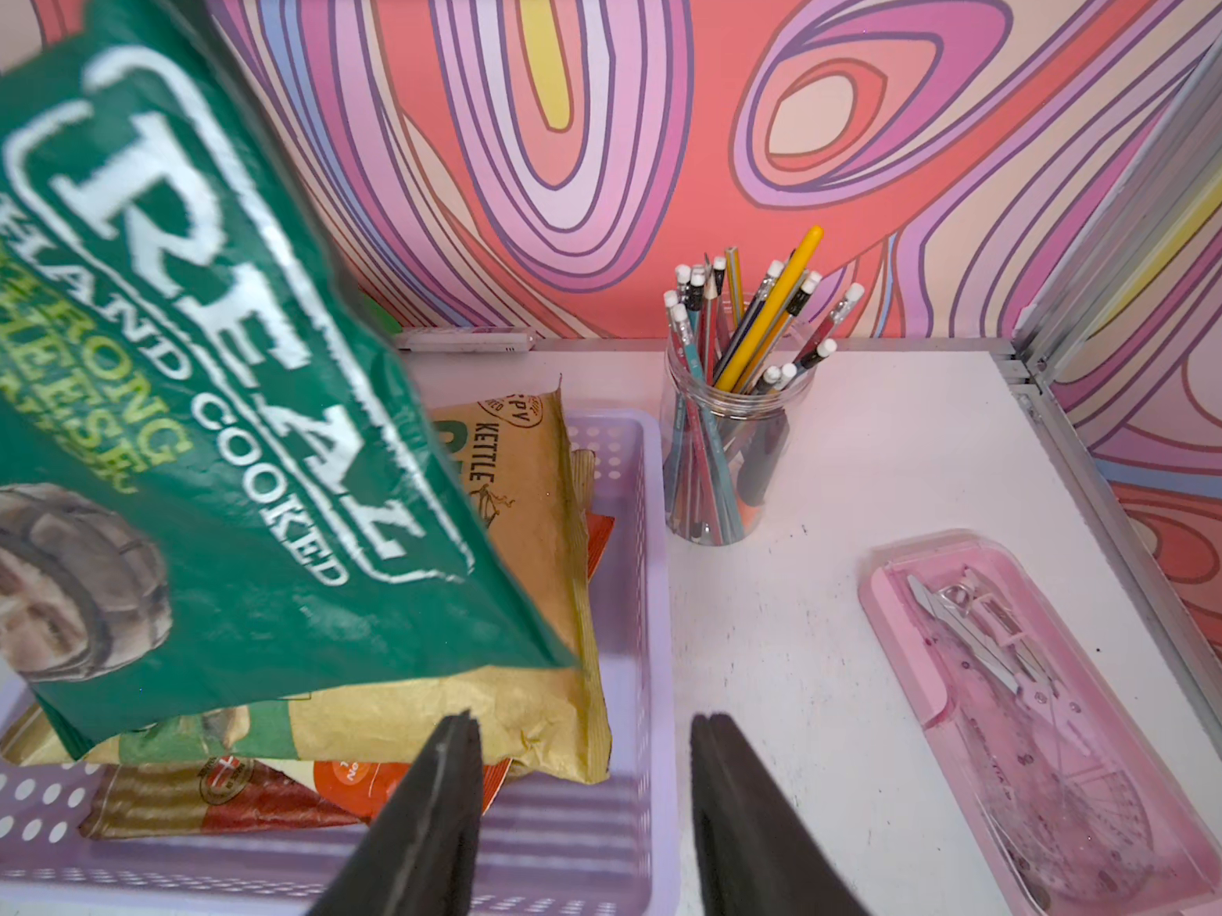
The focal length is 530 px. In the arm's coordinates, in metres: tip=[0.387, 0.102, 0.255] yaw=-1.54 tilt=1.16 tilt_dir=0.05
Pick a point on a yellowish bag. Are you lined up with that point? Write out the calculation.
Yellowish bag: pixel (539, 709)
Going straight down, the gripper lands at: (612, 862)
Offset right in the picture ≈ -0.031 m
Offset up in the picture ≈ 0.042 m
Picture right, in the arm's axes = (cos(yaw), sin(yaw)) = (cos(-1.54), sin(-1.54)) = (0.031, -1.000)
Picture up, in the arm's axes = (-sin(yaw), cos(yaw)) = (1.000, 0.031)
Move = offset right × picture right + offset up × picture up = -0.031 × (0.031, -1.000) + 0.042 × (1.000, 0.031) = (0.041, 0.032) m
New position = tip + move = (0.387, 0.102) + (0.041, 0.032) = (0.428, 0.134) m
Length of the move = √(0.041² + 0.032²) = 0.052 m
Lined up (within 0.02 m)? 0.052 ≥ 0.02, so no
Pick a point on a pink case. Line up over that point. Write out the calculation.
Pink case: pixel (1102, 820)
Going straight down, the gripper lands at: (612, 862)
Offset right in the picture ≈ 0.259 m
Offset up in the picture ≈ 0.019 m
Picture right, in the arm's axes = (cos(yaw), sin(yaw)) = (cos(-1.54), sin(-1.54)) = (0.031, -1.000)
Picture up, in the arm's axes = (-sin(yaw), cos(yaw)) = (1.000, 0.031)
Move = offset right × picture right + offset up × picture up = 0.259 × (0.031, -1.000) + 0.019 × (1.000, 0.031) = (0.027, -0.258) m
New position = tip + move = (0.387, 0.102) + (0.027, -0.258) = (0.414, -0.156) m
Length of the move = √(0.027² + (-0.258)²) = 0.259 m
Lined up already (within 0.02 m)? 0.259 ≥ 0.02, so no
